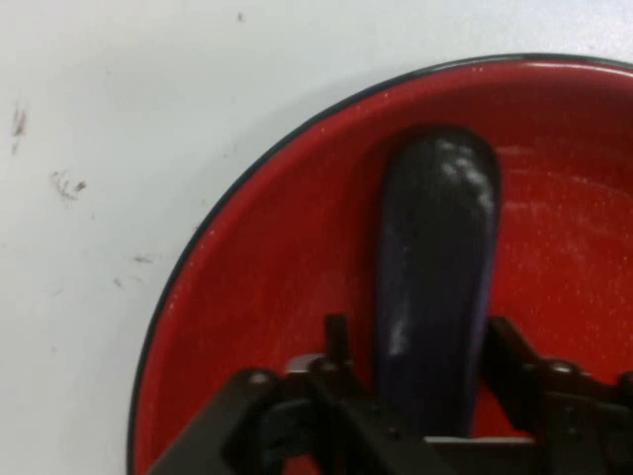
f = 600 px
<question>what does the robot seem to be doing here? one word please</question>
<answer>grasping</answer>
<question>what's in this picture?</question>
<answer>a black gripper is reaching around a dark purple eggplant-like object in a red dish with a black rim, on a scuffed white surface.</answer>
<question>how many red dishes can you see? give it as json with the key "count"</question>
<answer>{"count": 1}</answer>
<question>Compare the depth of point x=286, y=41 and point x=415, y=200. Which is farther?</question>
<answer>Point x=286, y=41.</answer>
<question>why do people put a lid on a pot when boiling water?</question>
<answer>a lid traps heat and steam, so the water boils faster.</answer>
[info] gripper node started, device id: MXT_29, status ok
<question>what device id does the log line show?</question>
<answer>the device id is MXT_29.</answer>
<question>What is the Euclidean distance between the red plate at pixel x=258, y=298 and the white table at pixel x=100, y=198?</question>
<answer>About 7.2 centimetres.</answer>
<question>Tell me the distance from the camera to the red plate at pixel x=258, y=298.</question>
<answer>21.6 centimetres or so.</answer>
